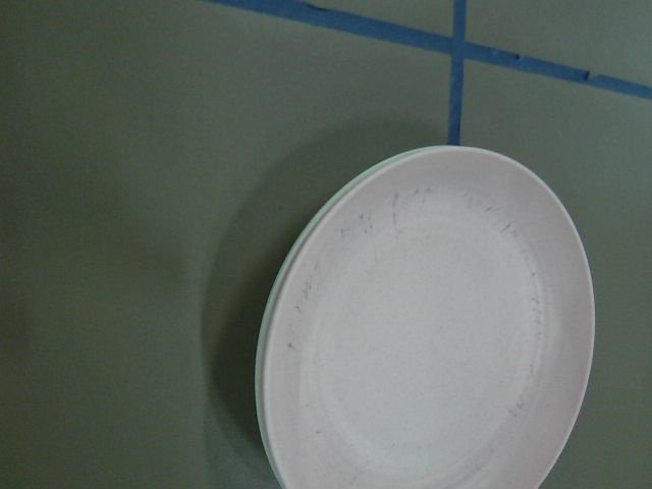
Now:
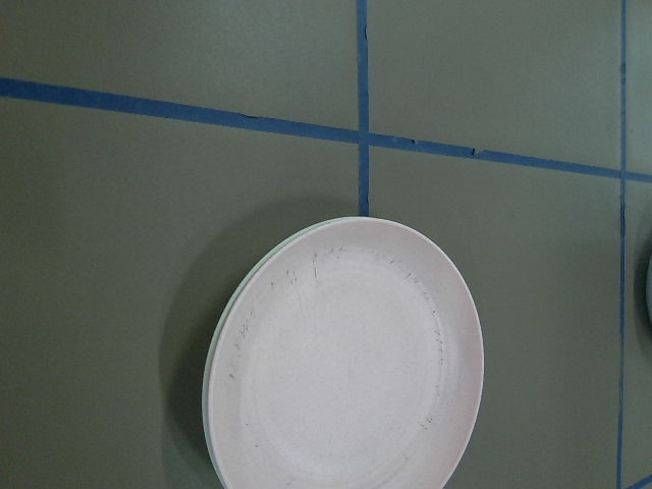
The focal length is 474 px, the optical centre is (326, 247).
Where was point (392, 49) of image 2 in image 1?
out of view
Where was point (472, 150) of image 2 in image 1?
[585, 73]
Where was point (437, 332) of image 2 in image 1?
[537, 299]
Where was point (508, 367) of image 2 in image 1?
[607, 343]
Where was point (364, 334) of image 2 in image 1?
[450, 299]
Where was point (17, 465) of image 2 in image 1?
[23, 449]
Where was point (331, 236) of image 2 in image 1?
[419, 172]
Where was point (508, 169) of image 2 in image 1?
[625, 101]
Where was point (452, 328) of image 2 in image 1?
[556, 295]
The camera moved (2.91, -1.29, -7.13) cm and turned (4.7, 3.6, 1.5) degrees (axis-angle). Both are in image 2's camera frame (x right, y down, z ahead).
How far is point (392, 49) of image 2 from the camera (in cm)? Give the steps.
Match in image 1: out of view, so can't triangulate
Depth ≈ 38.6 cm
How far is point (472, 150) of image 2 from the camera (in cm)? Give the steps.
Match in image 1: (585, 73)
Lens distortion: small
Corrected for the turn = (585, 73) rotated by (-4.7, -3.6, -1.5) degrees = (538, 115)
Shift in x = 538 - 472 = 66 px
Pixels from centre = 538 - 326 = 212 px
Depth = (focal length · move right - pixels from centre · move ahead) / shift = (474 · 2.91 - 212 · (-7.13)) / 66 = (1379.34 - (-1511.56)) / 66 = 2890.9 / 66 = 43.8 cm
